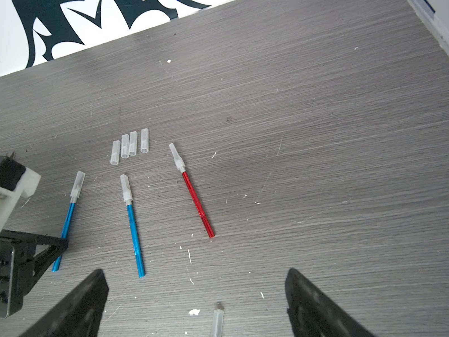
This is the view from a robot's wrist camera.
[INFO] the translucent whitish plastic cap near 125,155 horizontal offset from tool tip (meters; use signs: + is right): -0.125
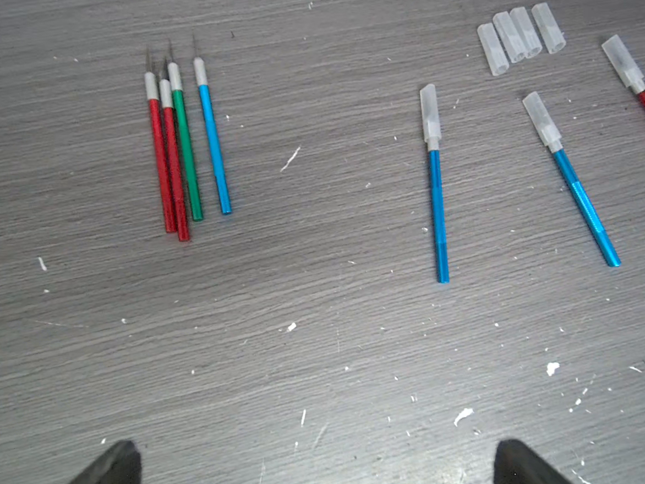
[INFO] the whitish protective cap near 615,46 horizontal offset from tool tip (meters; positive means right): +0.250
